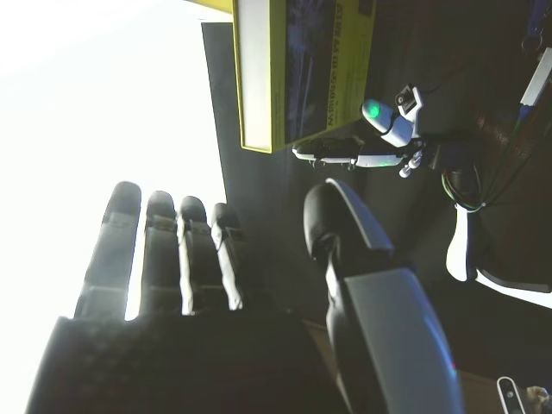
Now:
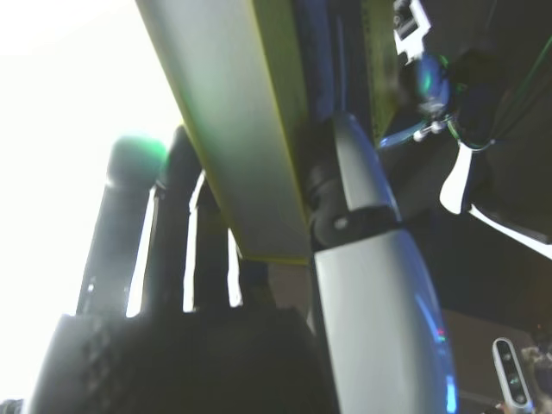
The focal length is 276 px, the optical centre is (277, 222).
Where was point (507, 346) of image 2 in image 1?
[510, 384]
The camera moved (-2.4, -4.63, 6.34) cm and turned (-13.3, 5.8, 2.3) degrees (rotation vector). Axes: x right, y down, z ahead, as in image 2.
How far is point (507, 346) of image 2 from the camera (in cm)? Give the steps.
Same point in image 1: (510, 384)
Lens distortion: too large to triangulate
Depth by eye ≈ 32.3 cm
